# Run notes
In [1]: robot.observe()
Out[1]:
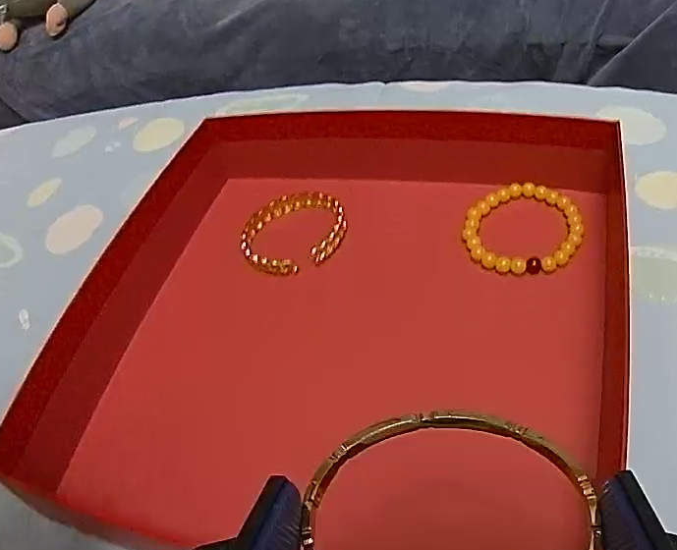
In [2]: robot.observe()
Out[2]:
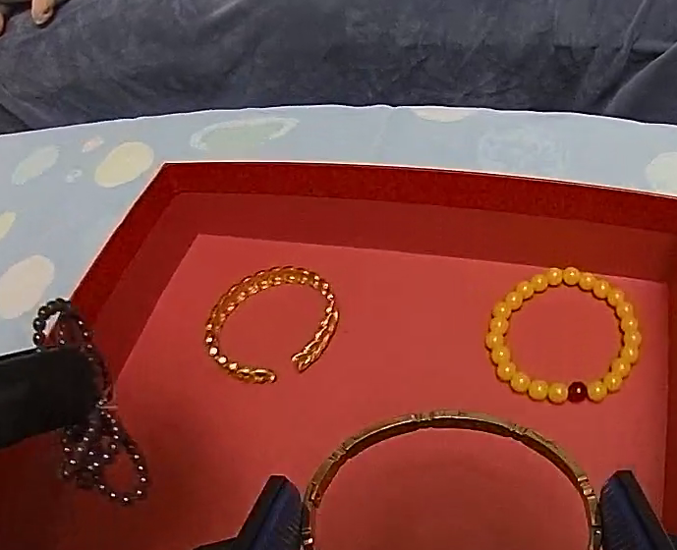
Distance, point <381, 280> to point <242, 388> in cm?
Roughly 7.8 cm in a straight line.
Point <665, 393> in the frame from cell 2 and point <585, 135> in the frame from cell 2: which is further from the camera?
Looks like point <585, 135> in the frame from cell 2.
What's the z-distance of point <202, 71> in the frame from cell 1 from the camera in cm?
Depth: 90.5 cm.
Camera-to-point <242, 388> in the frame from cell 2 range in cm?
I'd estimate 25.0 cm.
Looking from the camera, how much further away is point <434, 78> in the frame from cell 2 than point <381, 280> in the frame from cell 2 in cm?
Depth difference is 47.1 cm.
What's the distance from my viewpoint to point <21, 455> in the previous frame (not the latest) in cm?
It's roughly 23.6 cm from the lens.
